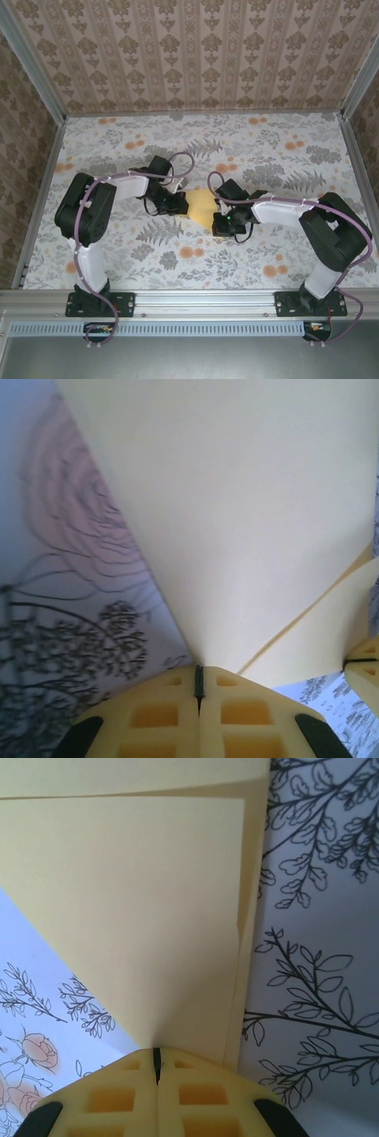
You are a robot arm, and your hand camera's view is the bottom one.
Aligning the fingers with the flowered cloth located at x=326, y=955, as seen in the wrist camera, takes a vertical move of 0.043 meters up.
From the hand's current position, the flowered cloth located at x=326, y=955 is to the right.
